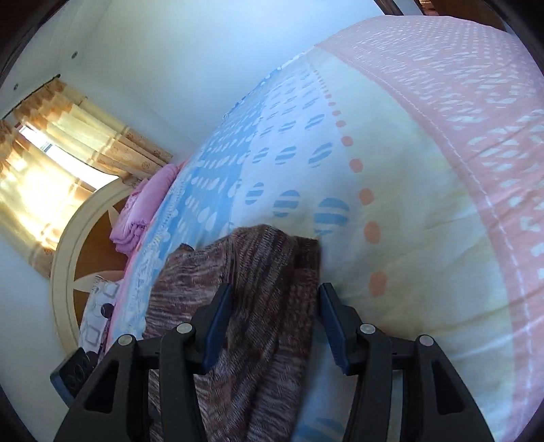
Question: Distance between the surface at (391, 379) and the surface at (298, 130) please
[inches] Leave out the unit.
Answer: 10.4

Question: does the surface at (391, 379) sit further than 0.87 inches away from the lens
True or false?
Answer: True.

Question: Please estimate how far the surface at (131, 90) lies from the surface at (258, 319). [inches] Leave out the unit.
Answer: 107.7

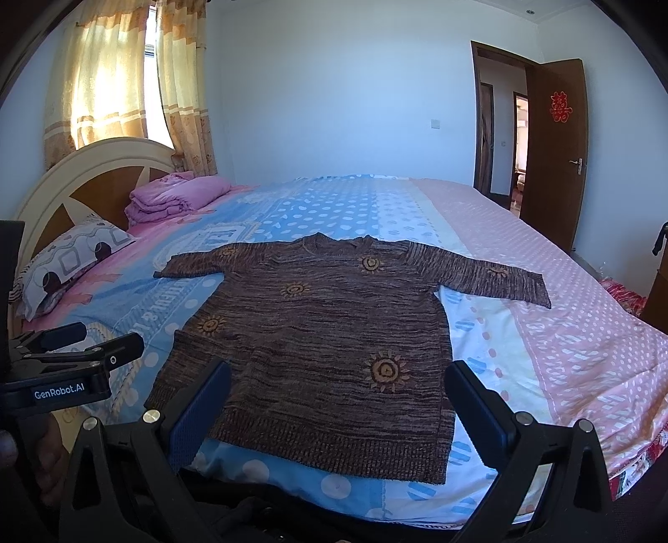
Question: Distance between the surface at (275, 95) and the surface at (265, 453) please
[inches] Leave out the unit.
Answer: 107.7

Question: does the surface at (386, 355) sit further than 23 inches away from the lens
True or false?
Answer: False.

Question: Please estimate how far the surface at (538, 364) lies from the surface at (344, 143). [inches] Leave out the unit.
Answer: 95.3

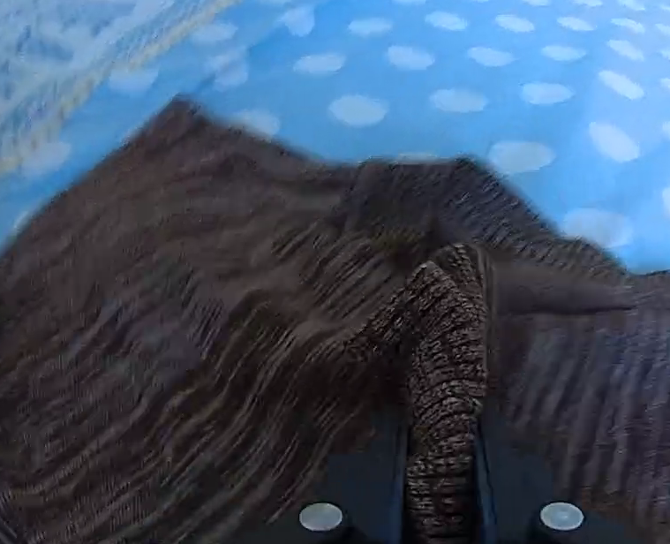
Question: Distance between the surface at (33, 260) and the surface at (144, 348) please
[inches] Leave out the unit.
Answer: 2.9

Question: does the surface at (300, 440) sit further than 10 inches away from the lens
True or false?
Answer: False.

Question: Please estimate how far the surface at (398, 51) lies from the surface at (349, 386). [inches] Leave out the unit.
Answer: 9.7

